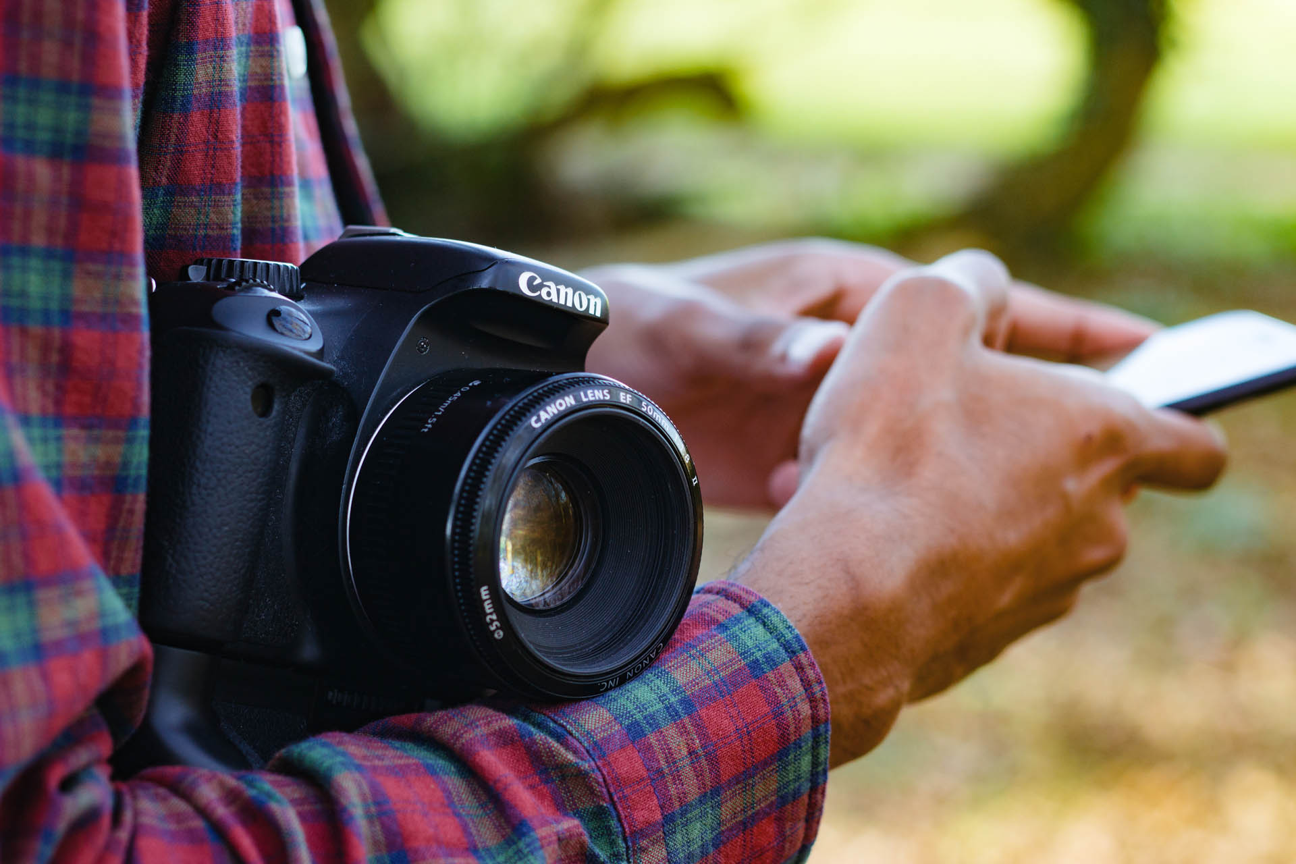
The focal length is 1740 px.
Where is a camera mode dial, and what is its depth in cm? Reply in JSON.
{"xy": [249, 273], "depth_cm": 34.4}
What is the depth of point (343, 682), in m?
0.370
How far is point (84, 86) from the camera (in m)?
0.300
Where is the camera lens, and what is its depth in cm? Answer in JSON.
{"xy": [522, 534], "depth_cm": 36.9}
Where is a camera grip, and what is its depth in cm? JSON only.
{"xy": [215, 478], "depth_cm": 33.5}
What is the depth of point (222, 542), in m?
0.338
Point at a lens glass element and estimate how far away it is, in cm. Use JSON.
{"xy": [539, 539], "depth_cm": 37.4}
